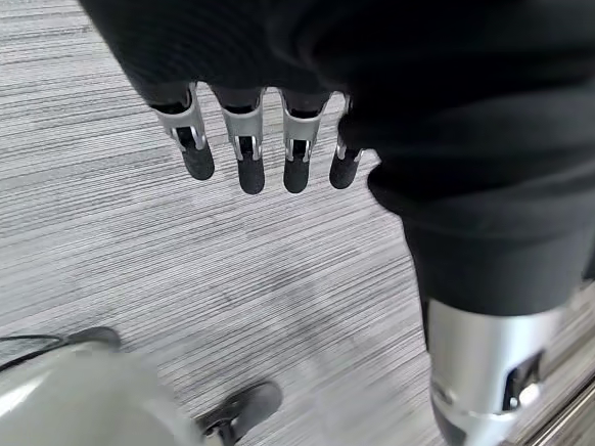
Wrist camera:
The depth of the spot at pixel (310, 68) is 7 centimetres.
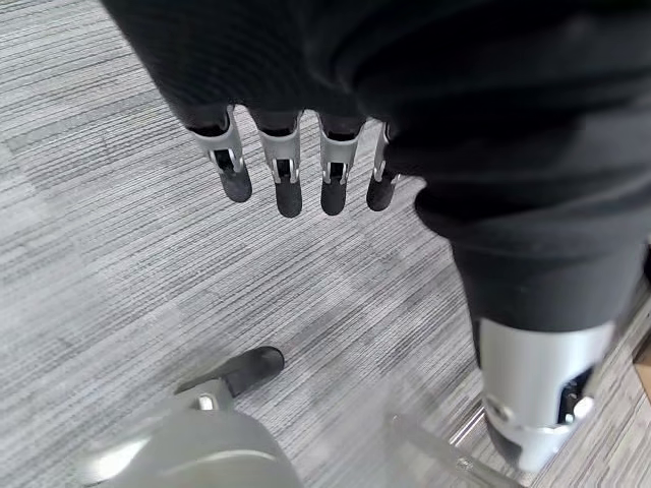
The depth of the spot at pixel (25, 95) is 51 centimetres.
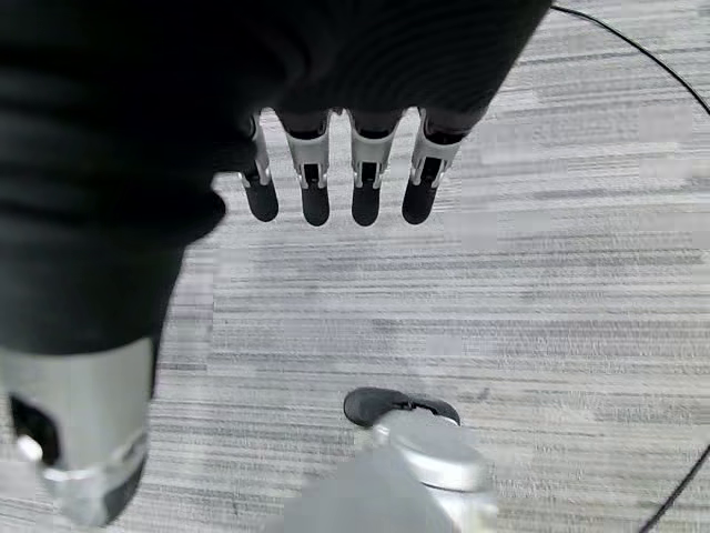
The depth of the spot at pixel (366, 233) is 64 centimetres.
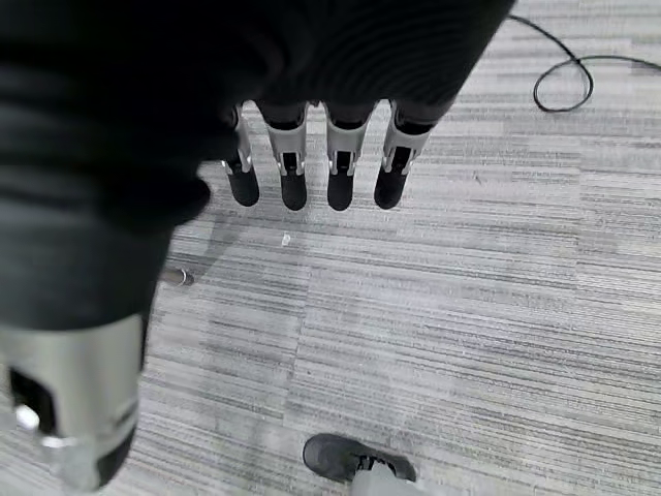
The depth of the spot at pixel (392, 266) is 61 centimetres.
